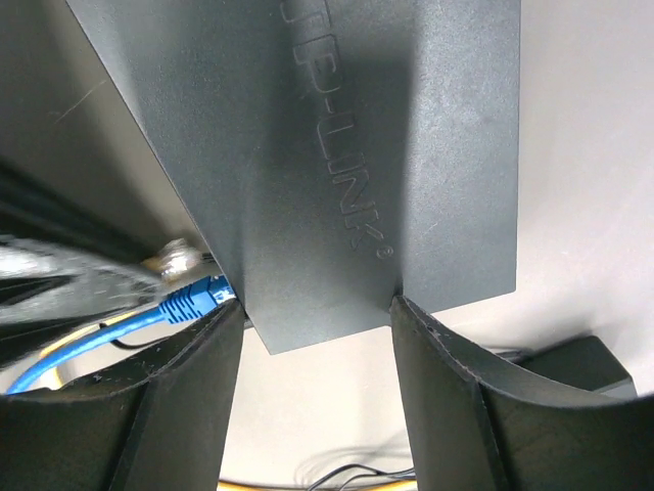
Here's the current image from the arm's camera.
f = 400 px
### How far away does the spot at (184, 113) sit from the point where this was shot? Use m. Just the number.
0.103

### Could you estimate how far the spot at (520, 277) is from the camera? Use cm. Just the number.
18.2

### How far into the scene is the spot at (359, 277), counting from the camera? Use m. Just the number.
0.142

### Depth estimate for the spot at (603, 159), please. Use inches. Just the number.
5.8

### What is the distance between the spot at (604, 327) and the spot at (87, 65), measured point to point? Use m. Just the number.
0.255

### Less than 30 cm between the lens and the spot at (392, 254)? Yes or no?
Yes.

